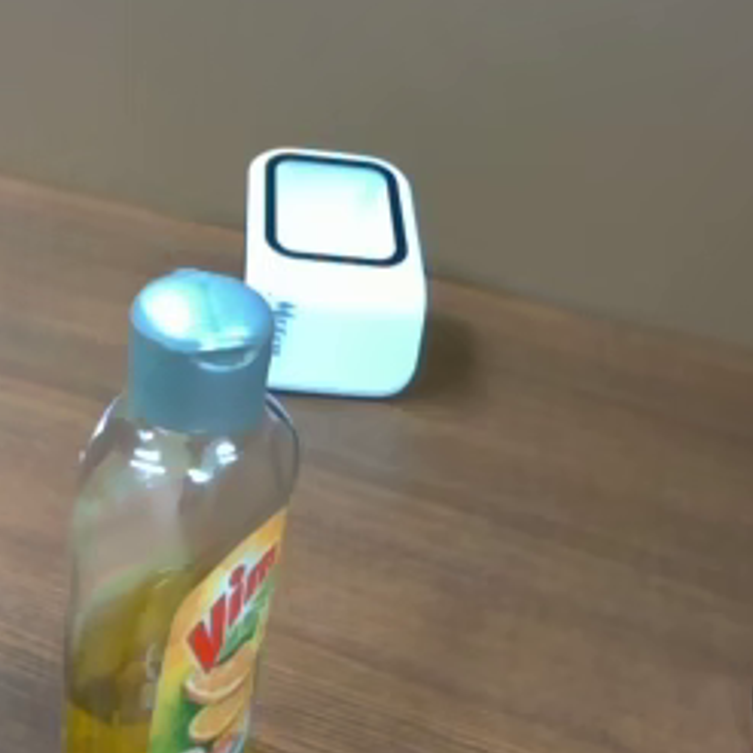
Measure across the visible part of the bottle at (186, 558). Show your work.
Physical size ≈ 4.7 cm
Edge pixels: (72, 541), (274, 572)
Size in the image = sqrt((274 - 72)^2 + (572 - 541)^2) = 204 px
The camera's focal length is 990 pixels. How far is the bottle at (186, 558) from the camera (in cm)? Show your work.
Distance from the camera = focal length * physical size / size in the image = 990 * 4.7 / 204 = 22.8 cm
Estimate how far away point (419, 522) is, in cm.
41.3
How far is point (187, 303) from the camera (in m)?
0.205
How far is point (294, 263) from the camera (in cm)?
48.2
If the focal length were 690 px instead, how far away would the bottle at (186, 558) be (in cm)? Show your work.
Distance from the camera = focal length * physical size / size in the image = 690 * 4.7 / 204 = 15.9 cm
